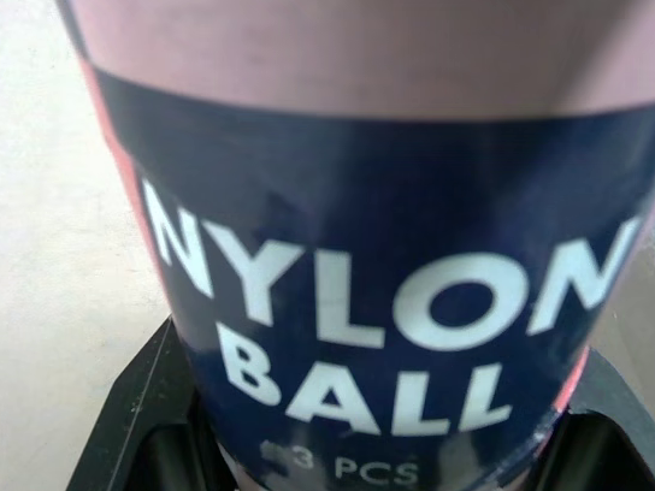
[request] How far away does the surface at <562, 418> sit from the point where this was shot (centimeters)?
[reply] Approx. 6.4 cm
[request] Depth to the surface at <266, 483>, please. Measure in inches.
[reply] Approx. 2.5 in
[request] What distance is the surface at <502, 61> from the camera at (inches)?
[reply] Approx. 1.4 in
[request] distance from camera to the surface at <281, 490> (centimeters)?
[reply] Approx. 6.3 cm
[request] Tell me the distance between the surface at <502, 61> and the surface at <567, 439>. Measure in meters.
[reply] Approx. 0.053 m
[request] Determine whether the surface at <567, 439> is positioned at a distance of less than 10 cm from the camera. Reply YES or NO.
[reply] YES
